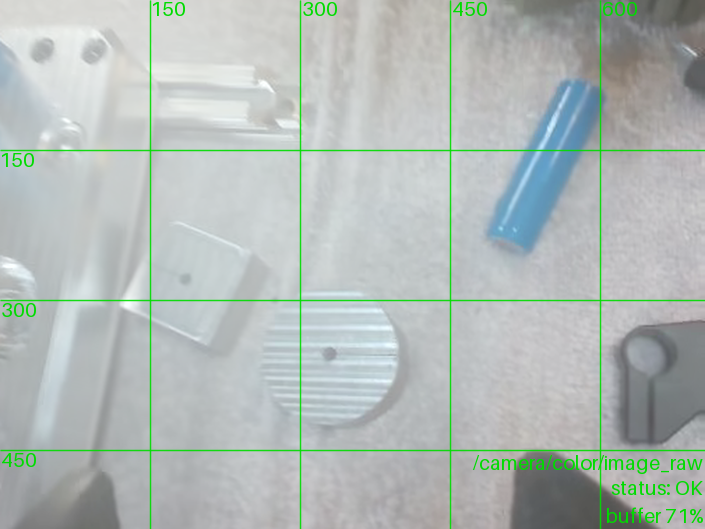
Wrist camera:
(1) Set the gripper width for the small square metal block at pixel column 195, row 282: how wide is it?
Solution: Close to 4.6 cm.
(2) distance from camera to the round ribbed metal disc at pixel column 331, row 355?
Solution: 29.8 cm.
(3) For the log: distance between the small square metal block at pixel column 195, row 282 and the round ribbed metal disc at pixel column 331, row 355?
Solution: My estimate is 5.9 cm.
